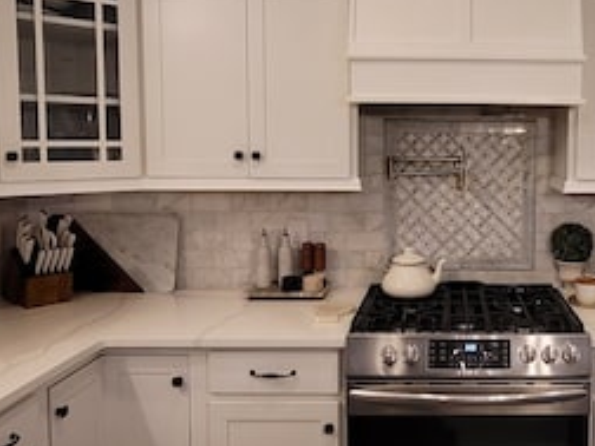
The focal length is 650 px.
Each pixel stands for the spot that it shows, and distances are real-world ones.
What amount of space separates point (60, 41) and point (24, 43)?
11 centimetres

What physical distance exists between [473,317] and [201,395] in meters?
0.92

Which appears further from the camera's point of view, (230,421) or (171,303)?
(171,303)

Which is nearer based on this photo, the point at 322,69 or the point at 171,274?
the point at 322,69

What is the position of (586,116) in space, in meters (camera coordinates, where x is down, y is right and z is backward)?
(-0.39, 1.06, -2.21)

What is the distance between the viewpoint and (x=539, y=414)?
1955mm

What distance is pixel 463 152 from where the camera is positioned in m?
2.62

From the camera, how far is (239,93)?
2.46 meters

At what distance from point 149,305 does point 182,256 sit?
0.29 m

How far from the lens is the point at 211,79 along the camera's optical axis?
97.4 inches

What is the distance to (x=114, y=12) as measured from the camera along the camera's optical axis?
2446mm

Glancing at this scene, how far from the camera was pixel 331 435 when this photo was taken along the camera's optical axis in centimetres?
219

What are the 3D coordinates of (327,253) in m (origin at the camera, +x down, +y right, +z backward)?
(0.12, 0.14, -2.77)

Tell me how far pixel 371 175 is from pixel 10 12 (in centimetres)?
134

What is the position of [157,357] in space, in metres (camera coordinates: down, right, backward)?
(0.43, -0.42, -2.30)

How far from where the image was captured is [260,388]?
2.23 meters

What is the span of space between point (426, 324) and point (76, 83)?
143 cm

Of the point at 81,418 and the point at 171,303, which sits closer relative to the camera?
the point at 81,418

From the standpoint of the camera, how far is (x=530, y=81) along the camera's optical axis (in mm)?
2128

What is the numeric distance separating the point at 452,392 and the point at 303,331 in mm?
530

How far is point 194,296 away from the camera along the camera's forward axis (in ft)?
9.20
